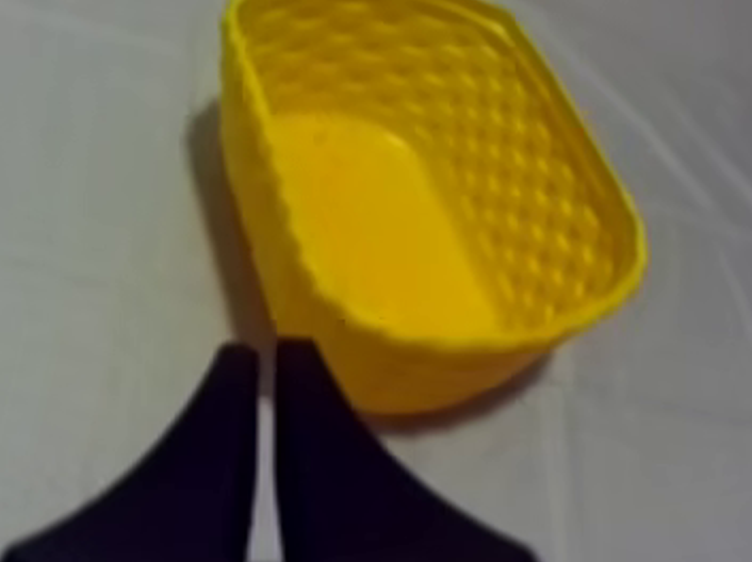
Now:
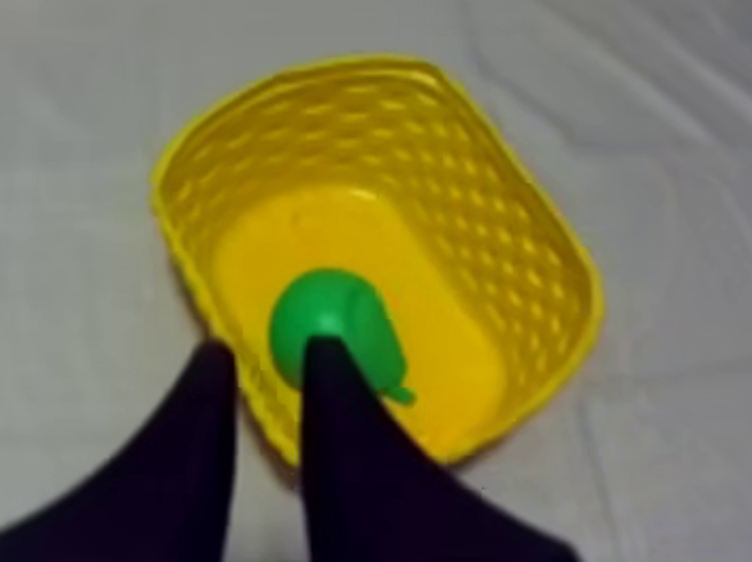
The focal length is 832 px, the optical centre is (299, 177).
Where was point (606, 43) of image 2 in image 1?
[637, 104]
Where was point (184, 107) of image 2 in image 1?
hidden
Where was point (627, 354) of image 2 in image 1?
[618, 369]
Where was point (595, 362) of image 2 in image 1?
[587, 366]
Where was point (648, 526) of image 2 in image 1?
[616, 542]
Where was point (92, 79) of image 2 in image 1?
out of view
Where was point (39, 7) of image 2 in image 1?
out of view
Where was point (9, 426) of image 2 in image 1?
out of view
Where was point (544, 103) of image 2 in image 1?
hidden
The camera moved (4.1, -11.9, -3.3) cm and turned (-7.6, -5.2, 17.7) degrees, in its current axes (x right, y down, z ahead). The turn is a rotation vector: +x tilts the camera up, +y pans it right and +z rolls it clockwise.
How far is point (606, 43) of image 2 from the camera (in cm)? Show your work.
In image 1: (637, 104)
Lens distortion: too large to triangulate
Depth ≈ 60.8 cm
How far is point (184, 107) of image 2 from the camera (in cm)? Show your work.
In image 1: hidden, so can't triangulate
Depth ≈ 55.4 cm
